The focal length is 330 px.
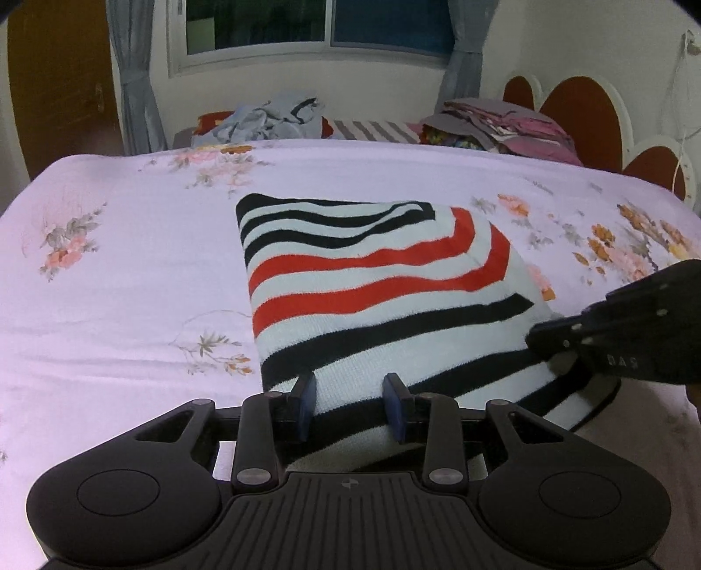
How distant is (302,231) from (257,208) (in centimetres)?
6.2

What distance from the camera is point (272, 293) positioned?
0.200 m

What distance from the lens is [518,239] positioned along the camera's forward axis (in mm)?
355

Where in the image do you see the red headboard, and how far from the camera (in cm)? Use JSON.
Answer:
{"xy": [582, 114], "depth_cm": 111.7}

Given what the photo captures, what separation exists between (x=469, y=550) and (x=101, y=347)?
0.264m

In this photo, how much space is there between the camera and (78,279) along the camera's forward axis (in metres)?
0.240

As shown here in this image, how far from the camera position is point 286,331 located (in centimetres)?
17.8

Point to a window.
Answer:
[324,26]

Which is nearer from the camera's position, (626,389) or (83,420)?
(83,420)

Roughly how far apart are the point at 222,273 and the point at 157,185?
9.37 inches

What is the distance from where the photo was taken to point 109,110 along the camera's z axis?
123.7 cm

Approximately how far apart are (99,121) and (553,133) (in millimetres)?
2349

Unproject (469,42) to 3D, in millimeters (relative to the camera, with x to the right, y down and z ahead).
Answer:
(713, -1572, 1405)

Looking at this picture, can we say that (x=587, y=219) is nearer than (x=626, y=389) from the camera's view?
No

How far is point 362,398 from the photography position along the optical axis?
143 mm

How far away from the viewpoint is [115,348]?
198 mm

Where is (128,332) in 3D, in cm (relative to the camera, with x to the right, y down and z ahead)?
(-17.3, 2.2, 21.0)

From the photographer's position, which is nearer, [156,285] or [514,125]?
[156,285]

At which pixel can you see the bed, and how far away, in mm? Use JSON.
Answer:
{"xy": [109, 272], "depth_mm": 253}

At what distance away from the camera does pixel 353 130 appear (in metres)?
1.552
